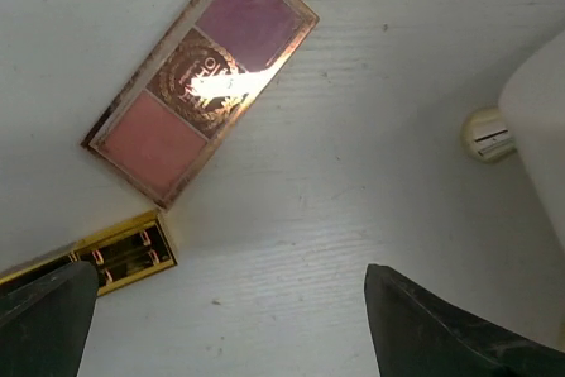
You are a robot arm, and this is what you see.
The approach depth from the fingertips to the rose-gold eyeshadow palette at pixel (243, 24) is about 113 millimetres.
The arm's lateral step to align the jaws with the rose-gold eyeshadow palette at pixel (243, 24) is 3 millimetres to the right.
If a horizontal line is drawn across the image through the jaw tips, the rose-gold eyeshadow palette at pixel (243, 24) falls above it.
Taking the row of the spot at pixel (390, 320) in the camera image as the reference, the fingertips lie above it.
